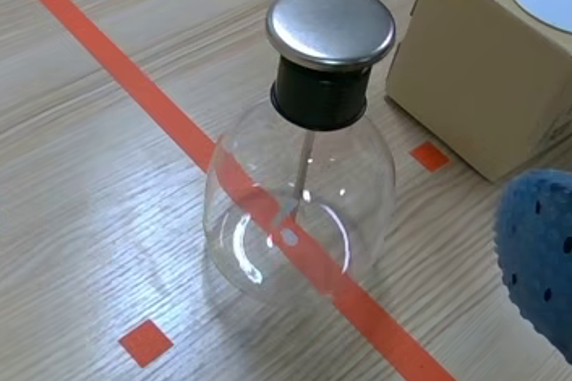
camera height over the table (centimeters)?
30.1cm

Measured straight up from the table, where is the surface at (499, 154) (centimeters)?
2.2cm

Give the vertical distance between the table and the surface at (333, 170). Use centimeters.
8.9cm

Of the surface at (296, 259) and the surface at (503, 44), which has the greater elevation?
the surface at (503, 44)

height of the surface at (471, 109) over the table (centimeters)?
3.4cm

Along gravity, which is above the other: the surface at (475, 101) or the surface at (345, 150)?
the surface at (345, 150)

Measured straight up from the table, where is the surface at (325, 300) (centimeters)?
0.0cm

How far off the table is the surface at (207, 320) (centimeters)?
0.0cm

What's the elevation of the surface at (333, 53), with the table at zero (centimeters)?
15.0cm

